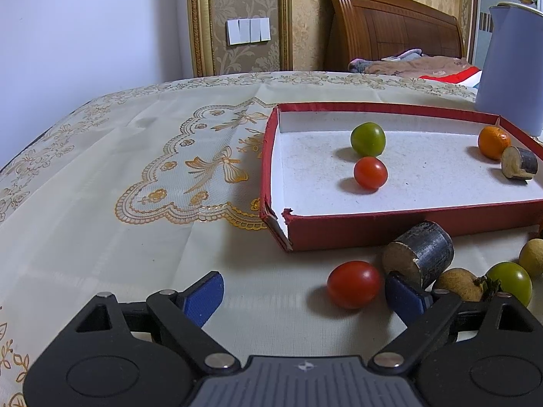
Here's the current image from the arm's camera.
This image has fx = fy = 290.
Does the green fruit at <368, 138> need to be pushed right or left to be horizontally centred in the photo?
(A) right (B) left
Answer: B
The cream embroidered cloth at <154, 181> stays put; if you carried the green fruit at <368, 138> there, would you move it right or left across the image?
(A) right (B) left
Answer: B
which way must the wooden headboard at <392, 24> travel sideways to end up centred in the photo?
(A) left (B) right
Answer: A
